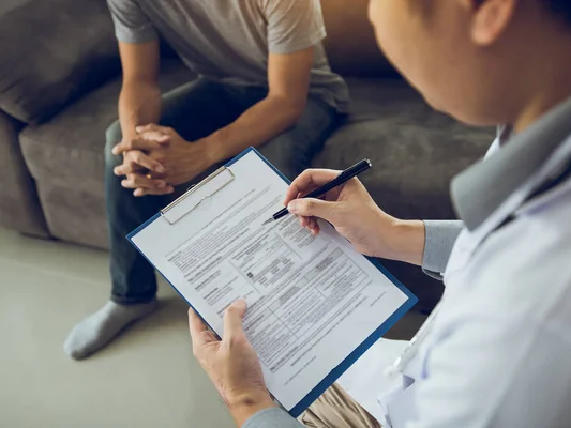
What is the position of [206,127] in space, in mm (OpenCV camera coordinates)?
(-211, -229, 1551)

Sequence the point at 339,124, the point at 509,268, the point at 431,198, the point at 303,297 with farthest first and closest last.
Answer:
the point at 339,124 > the point at 431,198 > the point at 303,297 > the point at 509,268

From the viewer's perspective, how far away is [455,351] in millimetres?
463

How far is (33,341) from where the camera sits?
5.15 ft

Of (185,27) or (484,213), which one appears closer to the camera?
(484,213)

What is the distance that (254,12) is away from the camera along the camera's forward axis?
138cm

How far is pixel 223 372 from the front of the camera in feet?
2.44

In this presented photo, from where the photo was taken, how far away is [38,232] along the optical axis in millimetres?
1841

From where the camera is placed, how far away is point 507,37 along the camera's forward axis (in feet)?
1.34

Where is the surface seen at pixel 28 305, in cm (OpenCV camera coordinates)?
(-74, 26, 167)

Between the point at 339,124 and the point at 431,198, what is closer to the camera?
the point at 431,198

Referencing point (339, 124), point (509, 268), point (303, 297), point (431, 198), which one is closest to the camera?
point (509, 268)

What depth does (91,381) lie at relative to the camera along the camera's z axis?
1.47 meters

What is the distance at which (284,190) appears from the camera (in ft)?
3.05

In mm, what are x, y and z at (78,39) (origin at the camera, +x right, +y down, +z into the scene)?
(-613, -520, 1724)

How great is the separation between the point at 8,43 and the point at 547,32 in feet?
5.20

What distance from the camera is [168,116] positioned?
150 cm

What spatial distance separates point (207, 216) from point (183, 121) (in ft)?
2.17

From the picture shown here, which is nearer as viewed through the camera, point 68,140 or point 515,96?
point 515,96

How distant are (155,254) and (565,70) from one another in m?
0.62

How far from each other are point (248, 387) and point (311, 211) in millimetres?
271

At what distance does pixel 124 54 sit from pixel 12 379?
0.89 meters

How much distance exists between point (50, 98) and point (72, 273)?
0.52 m
